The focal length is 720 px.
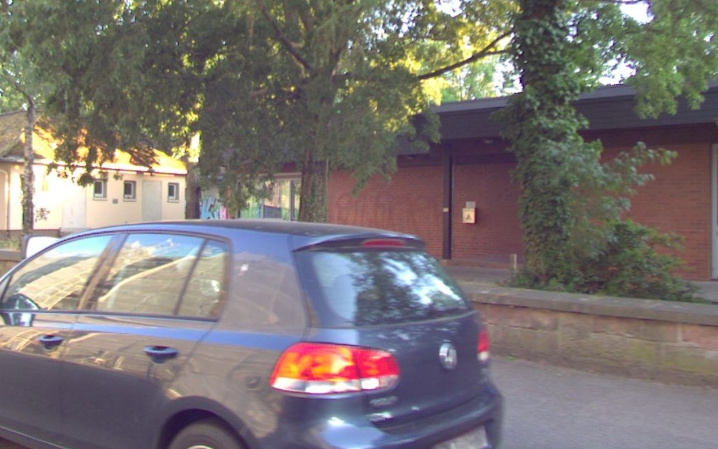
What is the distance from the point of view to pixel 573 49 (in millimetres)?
11086

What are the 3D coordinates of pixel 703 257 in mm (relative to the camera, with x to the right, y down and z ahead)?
(7107, 639, 16043)

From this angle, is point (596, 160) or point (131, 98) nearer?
point (596, 160)

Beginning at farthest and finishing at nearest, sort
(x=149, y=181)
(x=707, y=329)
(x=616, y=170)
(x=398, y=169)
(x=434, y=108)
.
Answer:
(x=149, y=181)
(x=434, y=108)
(x=616, y=170)
(x=398, y=169)
(x=707, y=329)

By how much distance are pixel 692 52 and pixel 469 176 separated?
10.6 metres

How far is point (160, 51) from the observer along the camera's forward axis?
1043cm

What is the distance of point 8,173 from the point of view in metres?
26.8

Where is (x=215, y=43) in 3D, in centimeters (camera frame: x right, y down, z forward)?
(-218, -267, 1059)

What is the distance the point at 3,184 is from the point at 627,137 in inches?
885

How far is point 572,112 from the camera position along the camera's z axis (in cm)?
1112

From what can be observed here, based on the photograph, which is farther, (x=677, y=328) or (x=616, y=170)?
(x=616, y=170)

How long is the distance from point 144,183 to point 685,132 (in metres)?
23.1

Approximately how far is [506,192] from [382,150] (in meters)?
12.6

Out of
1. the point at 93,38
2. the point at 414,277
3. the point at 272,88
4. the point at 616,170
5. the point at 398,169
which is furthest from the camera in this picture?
the point at 272,88

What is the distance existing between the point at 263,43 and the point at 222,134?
60.4 inches

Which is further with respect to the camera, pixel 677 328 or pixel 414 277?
pixel 677 328

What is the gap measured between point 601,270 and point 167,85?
259 inches

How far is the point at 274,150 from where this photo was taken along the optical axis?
37.5ft

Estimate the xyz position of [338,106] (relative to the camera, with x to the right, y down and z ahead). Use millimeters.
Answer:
(-286, -1555, 9694)

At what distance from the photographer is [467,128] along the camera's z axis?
710 inches

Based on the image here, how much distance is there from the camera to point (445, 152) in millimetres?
19477

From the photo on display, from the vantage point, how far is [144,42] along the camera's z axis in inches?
355

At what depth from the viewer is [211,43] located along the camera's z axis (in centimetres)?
1062
